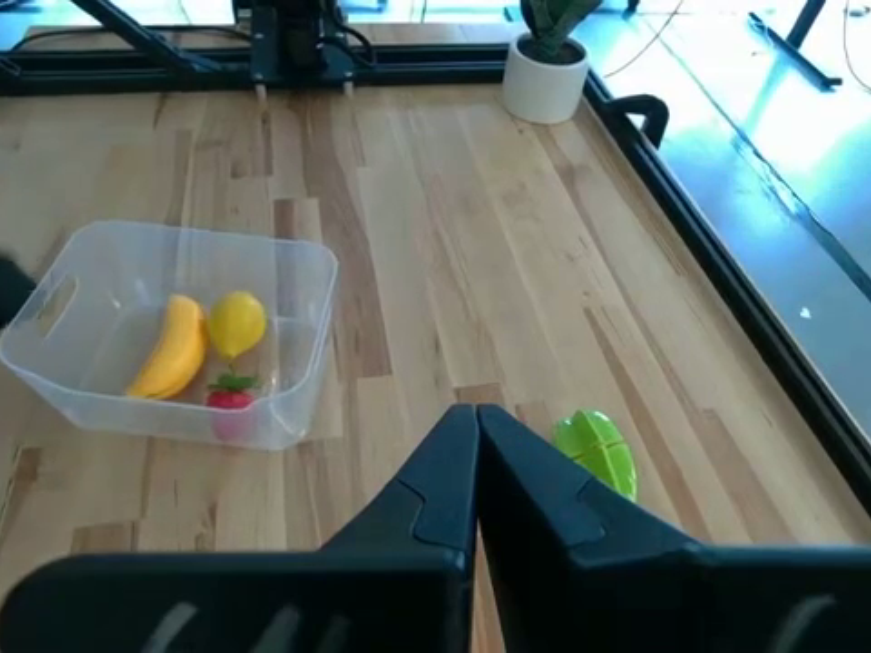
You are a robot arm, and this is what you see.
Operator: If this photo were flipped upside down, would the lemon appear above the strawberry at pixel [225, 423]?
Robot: no
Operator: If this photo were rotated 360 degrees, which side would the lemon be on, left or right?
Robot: left
